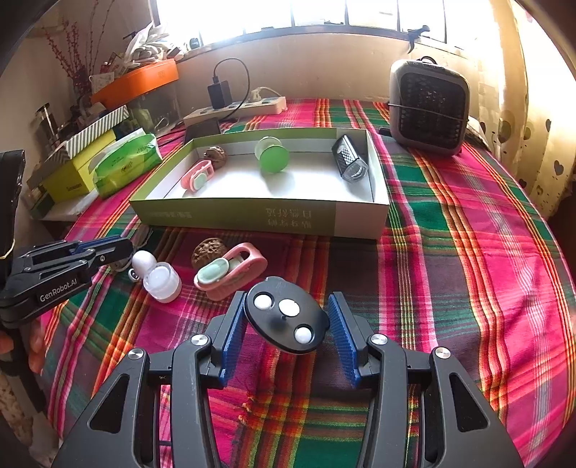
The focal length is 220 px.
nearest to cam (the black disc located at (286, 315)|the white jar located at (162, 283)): black disc
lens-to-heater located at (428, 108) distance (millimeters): 208
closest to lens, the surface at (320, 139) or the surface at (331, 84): surface at (320, 139)
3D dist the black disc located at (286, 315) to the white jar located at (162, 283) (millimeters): 96
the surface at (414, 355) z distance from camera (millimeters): 70
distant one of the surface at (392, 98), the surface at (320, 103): surface at (320, 103)
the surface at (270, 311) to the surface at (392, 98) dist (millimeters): 306
